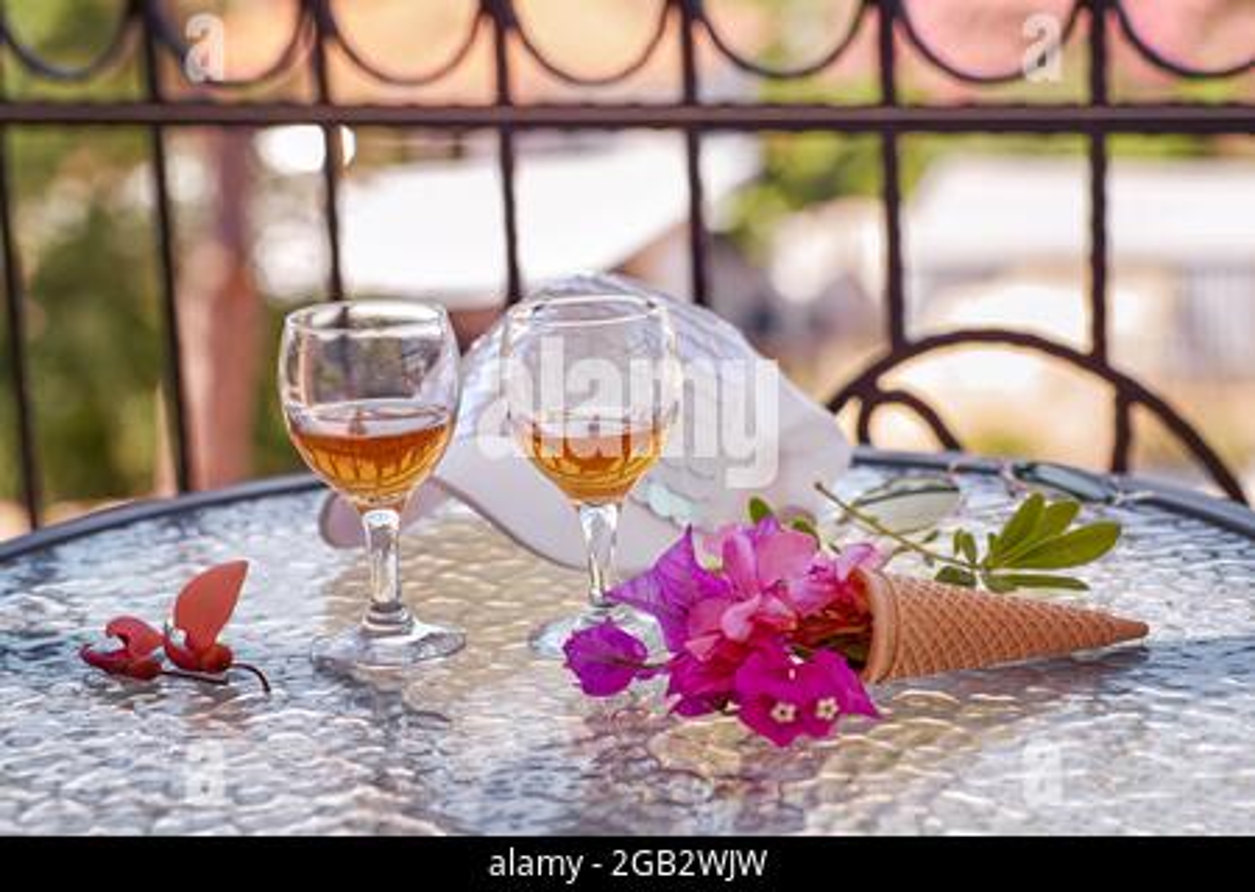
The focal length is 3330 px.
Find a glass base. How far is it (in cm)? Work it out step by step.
Position in the image: (386, 648)
Edge pixels: (313, 656), (464, 639)
Size in the image = √((464 − 313)² + (656 − 639)²) = 152 px
Actual size ≈ 6.0 cm
Depth = focal length × actual size ÷ size in the image = 3330 × 6.0 ÷ 152 = 131.4 cm
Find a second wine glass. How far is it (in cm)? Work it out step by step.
Position in the image: (592, 416)
Edge pixels: (556, 656), (592, 294)
Size in the image = √((592 − 556)² + (656 − 294)²) = 364 px
Actual size ≈ 14.2 cm
Depth = focal length × actual size ÷ size in the image = 3330 × 14.2 ÷ 364 = 129.9 cm
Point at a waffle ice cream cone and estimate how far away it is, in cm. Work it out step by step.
Position in the image: (974, 628)
Edge pixels: (874, 625), (1144, 631)
Size in the image = √((1144 − 874)² + (631 − 625)²) = 270 px
Actual size ≈ 10.2 cm
Depth = focal length × actual size ÷ size in the image = 3330 × 10.2 ÷ 270 = 125.8 cm
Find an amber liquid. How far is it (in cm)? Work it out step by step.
Position in the image: (372, 447)
Edge pixels: (294, 441), (442, 450)
Size in the image = √((442 − 294)² + (450 − 441)²) = 148 px
Actual size ≈ 5.8 cm
Depth = focal length × actual size ÷ size in the image = 3330 × 5.8 ÷ 148 = 130.5 cm
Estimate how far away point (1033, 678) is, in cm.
126.2
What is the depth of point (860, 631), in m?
1.237
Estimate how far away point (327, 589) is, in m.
1.422
